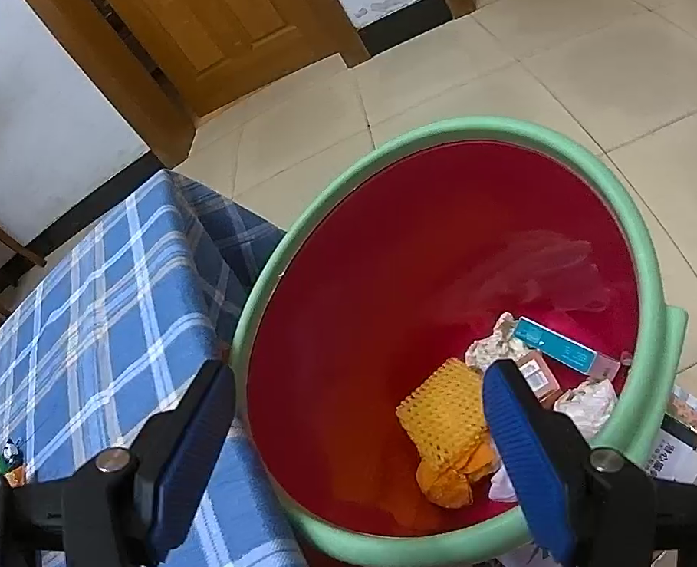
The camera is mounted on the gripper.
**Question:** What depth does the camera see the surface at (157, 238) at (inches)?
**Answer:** 13.9 inches

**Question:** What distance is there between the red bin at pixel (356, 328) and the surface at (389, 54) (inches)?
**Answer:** 59.3 inches

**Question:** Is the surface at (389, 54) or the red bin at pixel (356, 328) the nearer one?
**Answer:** the red bin at pixel (356, 328)

